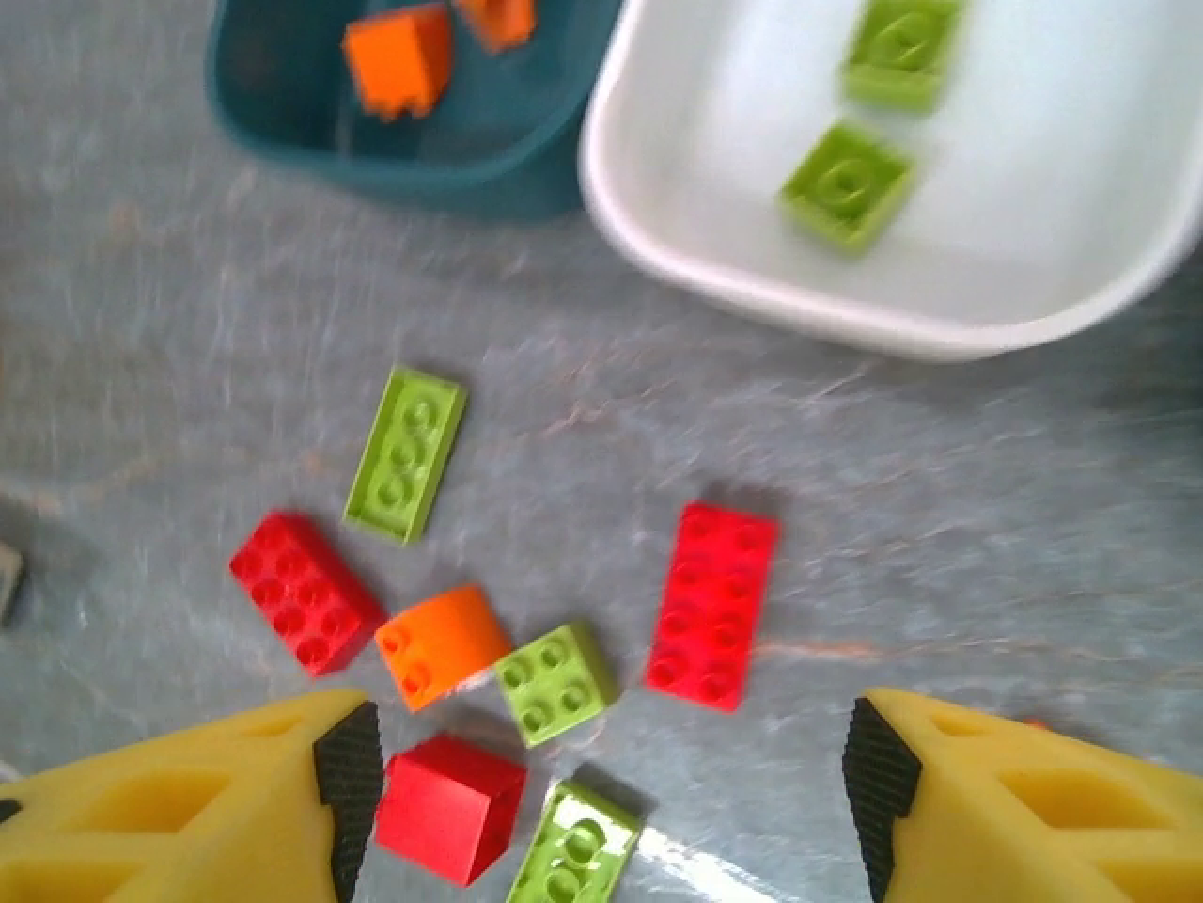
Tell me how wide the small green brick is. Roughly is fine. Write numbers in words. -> Four centimetres.
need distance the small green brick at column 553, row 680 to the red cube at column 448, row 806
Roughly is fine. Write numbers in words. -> Five centimetres.
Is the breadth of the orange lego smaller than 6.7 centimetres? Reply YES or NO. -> YES.
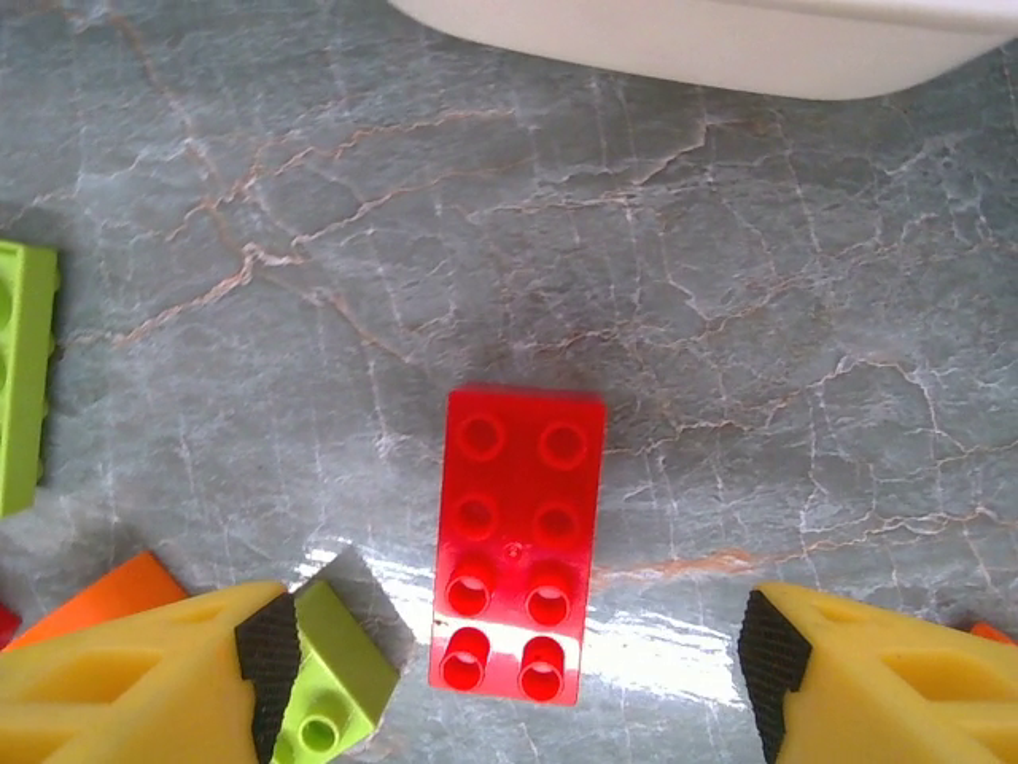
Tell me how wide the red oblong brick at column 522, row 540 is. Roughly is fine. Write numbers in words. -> Three centimetres.
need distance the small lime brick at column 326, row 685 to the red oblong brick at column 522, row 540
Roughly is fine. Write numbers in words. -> Five centimetres.
